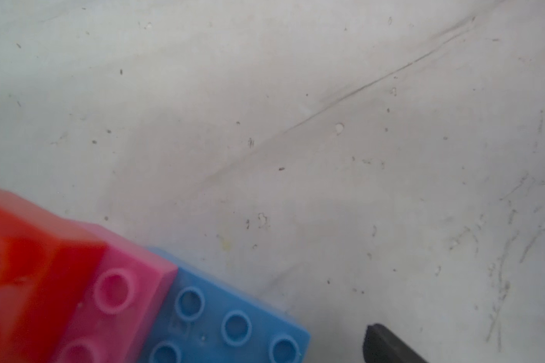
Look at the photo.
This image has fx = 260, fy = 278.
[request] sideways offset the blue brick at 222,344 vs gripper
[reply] That's 6 mm to the left.
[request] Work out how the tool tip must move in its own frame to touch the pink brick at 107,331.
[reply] Move 31 mm to the left, 34 mm up and 22 mm back.
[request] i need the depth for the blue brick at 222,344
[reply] Roughly 78 mm.
